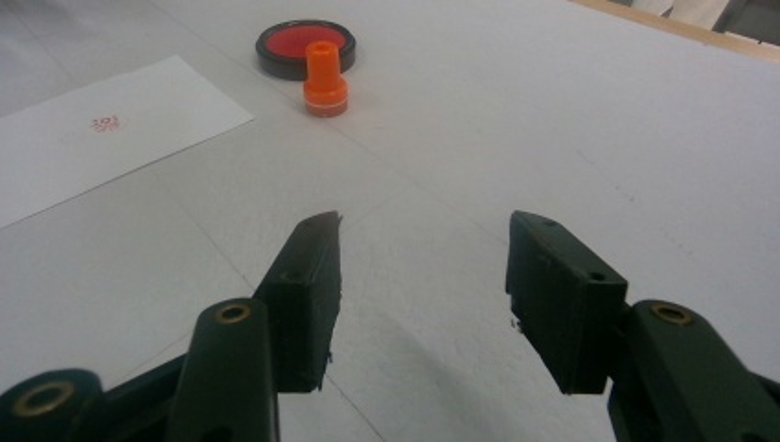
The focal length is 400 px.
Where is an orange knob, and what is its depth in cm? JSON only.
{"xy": [326, 85], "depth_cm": 22.5}
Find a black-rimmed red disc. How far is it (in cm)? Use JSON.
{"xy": [286, 39], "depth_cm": 28.0}
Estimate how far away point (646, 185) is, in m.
0.206
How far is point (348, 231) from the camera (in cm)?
17.9
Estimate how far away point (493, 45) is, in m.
0.309
